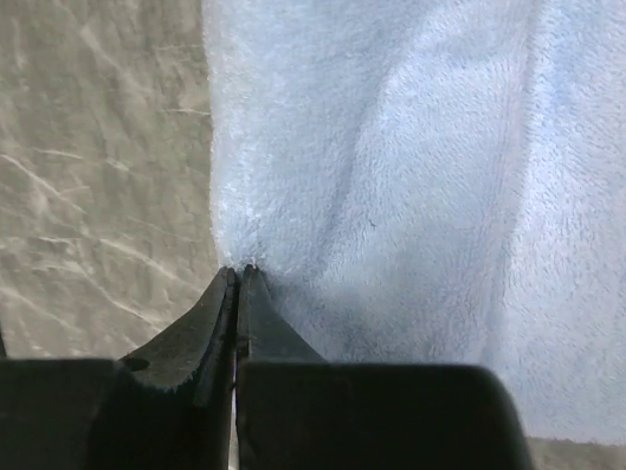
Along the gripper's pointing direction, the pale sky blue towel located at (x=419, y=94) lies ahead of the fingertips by 3.2 cm.
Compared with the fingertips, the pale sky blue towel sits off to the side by 5.2 cm to the right.
